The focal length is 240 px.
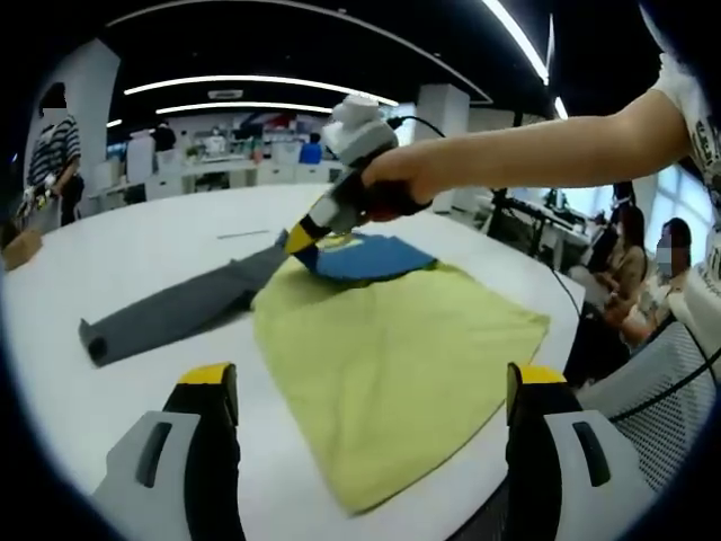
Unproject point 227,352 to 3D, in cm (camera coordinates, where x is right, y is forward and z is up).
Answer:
(-14.6, 20.0, -8.7)

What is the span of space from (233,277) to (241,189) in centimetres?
74.2

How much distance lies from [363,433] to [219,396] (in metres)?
0.126

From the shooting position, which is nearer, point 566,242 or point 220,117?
point 566,242

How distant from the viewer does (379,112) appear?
0.217 m

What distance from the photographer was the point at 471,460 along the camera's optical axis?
12.8 cm

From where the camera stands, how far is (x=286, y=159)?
88.01 inches

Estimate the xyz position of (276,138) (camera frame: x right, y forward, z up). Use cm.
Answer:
(-219.6, 470.8, 300.2)

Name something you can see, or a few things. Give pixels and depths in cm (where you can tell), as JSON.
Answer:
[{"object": "grey sleeve", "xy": [180, 310], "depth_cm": 23.3}, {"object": "blue shoulder panel", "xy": [365, 257], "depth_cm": 41.2}, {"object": "white worktop", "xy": [147, 249]}]

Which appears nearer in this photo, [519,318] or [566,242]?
[519,318]

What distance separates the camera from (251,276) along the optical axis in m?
0.333

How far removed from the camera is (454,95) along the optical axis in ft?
10.751

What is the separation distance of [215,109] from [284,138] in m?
1.914

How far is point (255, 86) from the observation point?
3792 mm

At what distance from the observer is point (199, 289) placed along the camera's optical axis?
0.913 feet

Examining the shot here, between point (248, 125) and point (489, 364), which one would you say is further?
point (248, 125)

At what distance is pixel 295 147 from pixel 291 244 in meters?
2.443

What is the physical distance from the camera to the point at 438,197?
4051 millimetres
